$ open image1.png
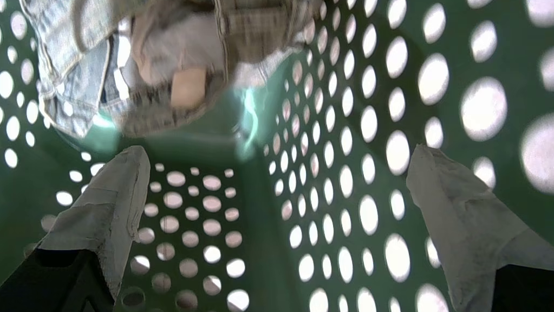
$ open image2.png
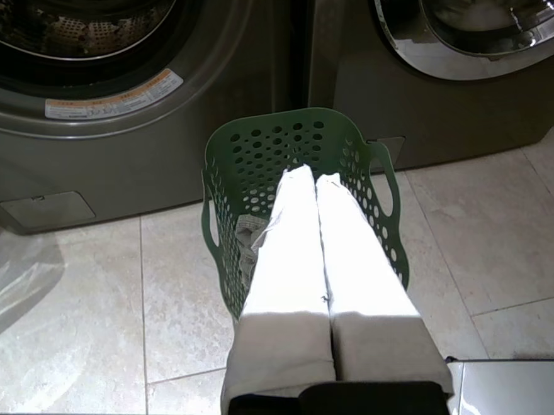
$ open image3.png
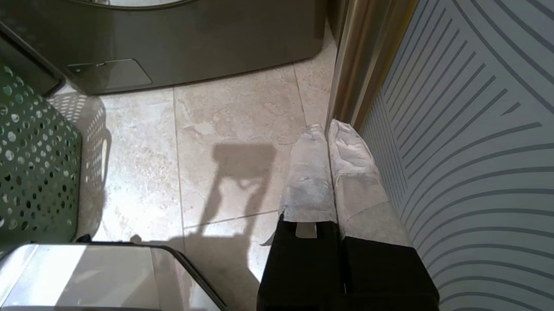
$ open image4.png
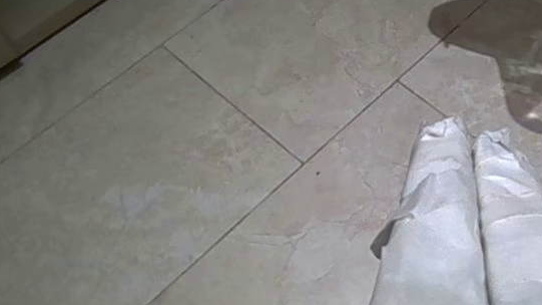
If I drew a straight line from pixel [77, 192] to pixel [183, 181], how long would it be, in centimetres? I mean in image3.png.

25.0

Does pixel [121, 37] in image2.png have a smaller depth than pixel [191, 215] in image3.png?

no

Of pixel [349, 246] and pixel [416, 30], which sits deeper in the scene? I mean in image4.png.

pixel [416, 30]

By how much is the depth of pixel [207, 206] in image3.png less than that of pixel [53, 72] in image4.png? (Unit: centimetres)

35.5

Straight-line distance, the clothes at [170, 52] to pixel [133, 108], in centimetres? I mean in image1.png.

6.7

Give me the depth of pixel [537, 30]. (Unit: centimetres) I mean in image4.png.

105.2

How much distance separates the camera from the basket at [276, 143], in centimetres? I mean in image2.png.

80.9

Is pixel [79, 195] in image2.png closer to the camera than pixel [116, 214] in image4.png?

yes

